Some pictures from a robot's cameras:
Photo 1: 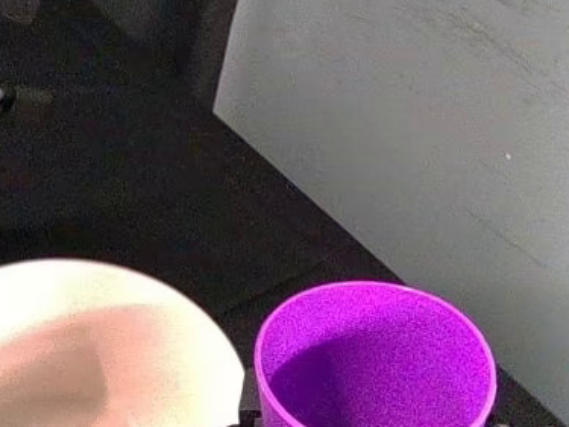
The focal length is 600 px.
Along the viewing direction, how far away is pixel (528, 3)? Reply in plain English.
Around 651 mm.
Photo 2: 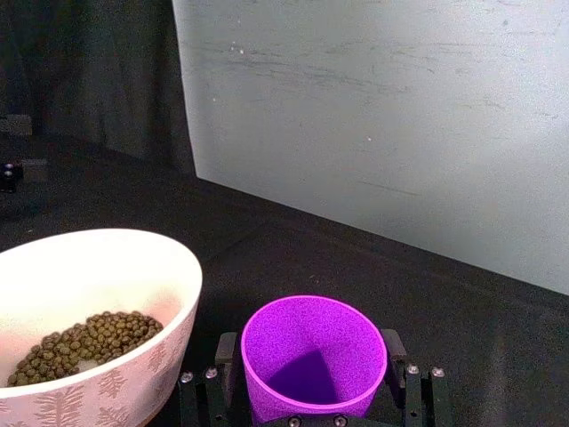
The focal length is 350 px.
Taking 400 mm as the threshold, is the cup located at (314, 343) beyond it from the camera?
No
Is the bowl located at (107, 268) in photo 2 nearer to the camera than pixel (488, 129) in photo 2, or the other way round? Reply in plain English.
The bowl located at (107, 268) in photo 2 is closer to the camera.
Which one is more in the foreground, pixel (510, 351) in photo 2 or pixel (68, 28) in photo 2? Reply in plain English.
It's pixel (510, 351) in photo 2.
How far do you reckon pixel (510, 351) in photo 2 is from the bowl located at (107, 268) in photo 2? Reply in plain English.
Around 309 mm, point to point.
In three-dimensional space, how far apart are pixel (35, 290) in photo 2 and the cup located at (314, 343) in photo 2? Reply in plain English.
186 mm or so.
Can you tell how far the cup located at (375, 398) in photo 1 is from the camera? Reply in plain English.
It's roughly 163 mm from the lens.
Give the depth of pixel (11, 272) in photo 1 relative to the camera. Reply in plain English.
Close to 263 mm.
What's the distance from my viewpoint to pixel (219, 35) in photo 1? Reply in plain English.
Roughly 850 mm.
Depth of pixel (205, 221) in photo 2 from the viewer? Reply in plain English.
The camera is 430 mm from pixel (205, 221) in photo 2.
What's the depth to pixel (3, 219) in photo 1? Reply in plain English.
That's 396 mm.
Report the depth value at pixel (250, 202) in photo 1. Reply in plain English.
It's about 504 mm away.
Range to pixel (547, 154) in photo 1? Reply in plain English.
Close to 677 mm.
